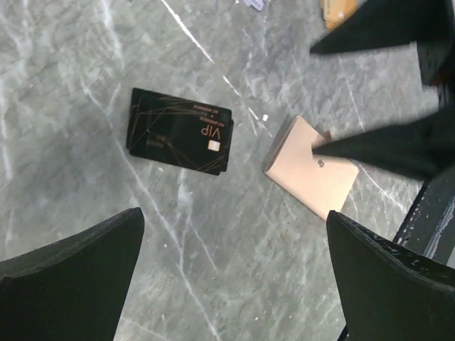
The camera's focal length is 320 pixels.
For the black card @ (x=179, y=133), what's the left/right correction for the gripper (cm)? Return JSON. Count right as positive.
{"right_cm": -5.6}
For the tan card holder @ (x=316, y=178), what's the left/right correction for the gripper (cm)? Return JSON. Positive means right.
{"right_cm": 8.2}
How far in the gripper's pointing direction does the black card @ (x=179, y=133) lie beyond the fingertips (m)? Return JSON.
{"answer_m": 0.133}
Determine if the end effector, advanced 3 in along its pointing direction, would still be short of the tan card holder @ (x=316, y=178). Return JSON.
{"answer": true}
